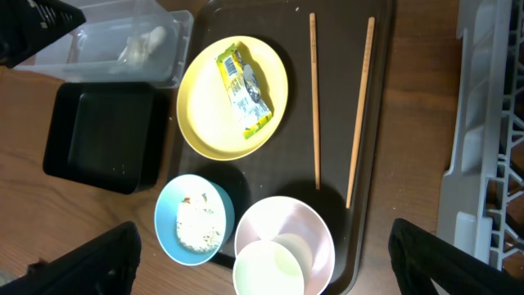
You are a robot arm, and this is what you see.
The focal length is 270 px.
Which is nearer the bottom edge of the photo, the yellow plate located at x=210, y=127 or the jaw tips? the jaw tips
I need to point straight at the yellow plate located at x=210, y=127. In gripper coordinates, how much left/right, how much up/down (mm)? left by 79 mm, down by 74 mm
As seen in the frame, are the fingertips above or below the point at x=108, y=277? above
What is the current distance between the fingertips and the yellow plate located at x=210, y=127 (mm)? 334 mm
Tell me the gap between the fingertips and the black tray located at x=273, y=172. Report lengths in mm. 270 mm
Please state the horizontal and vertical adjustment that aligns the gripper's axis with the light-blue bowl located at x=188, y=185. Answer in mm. left by 108 mm, down by 148 mm
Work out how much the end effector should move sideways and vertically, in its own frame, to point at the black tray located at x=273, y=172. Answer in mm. right by 18 mm, down by 113 mm
